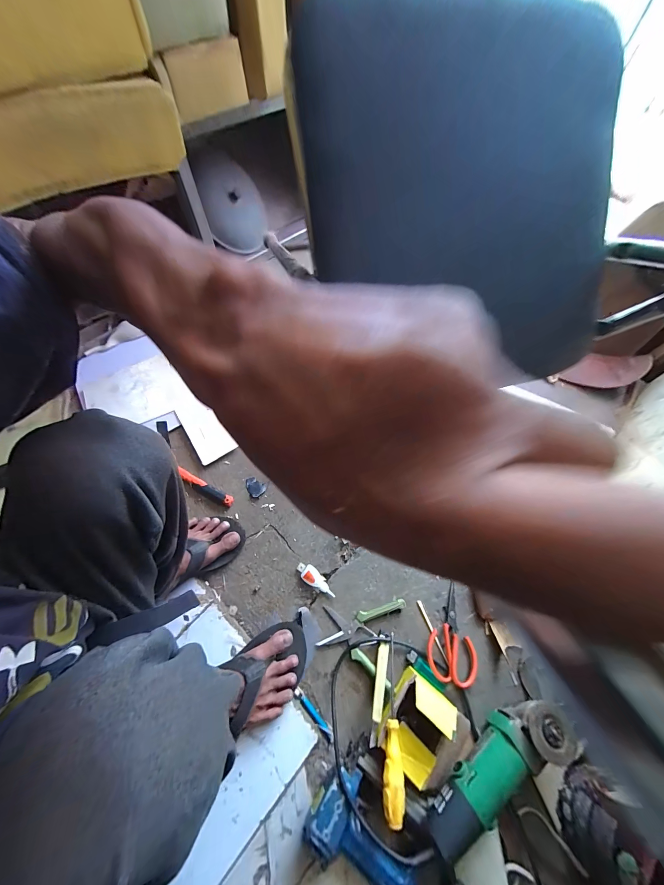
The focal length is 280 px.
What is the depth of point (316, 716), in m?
0.495
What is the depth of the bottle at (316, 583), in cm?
58.5
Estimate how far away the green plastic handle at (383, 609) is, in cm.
56.4
